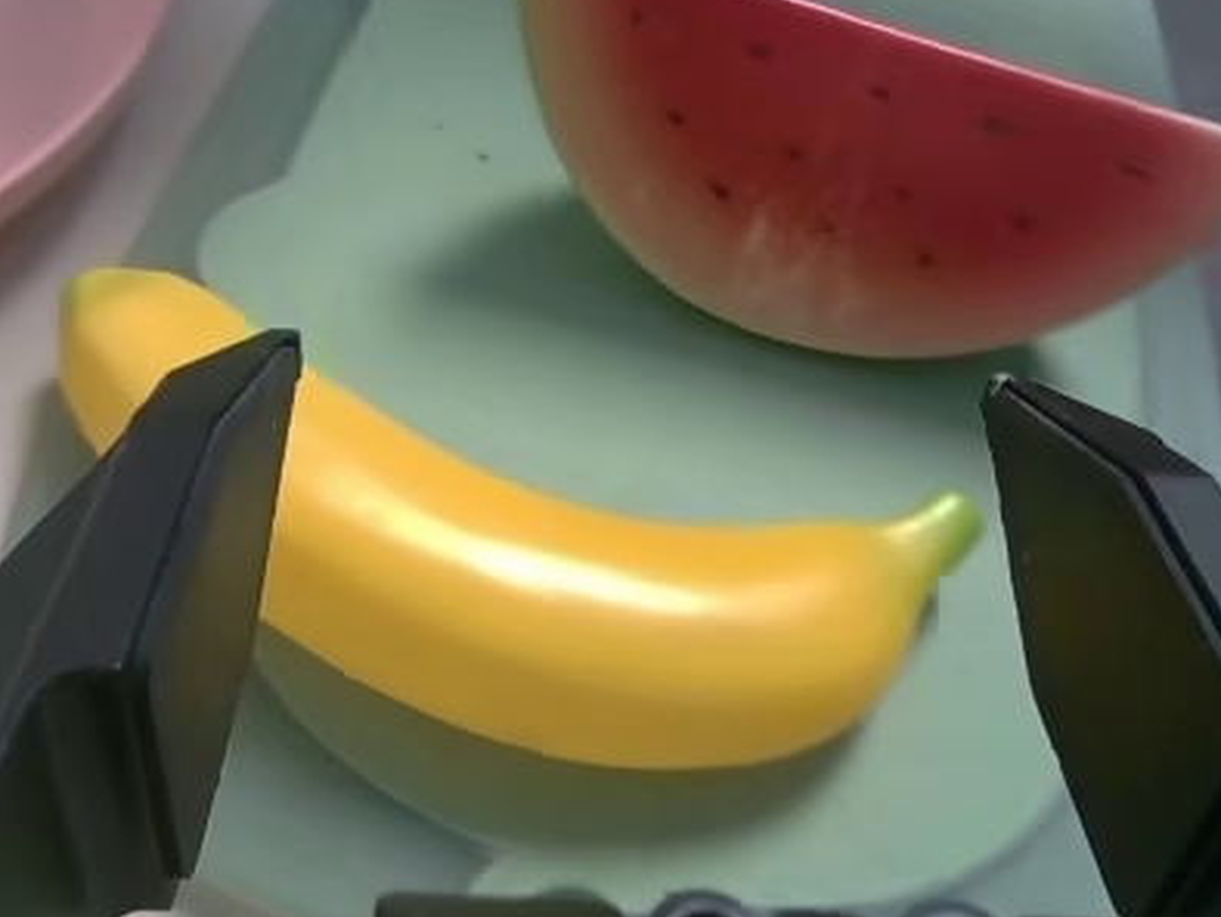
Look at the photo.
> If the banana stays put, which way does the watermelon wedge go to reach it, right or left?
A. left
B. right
A. left
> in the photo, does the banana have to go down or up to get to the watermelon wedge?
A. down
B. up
B. up
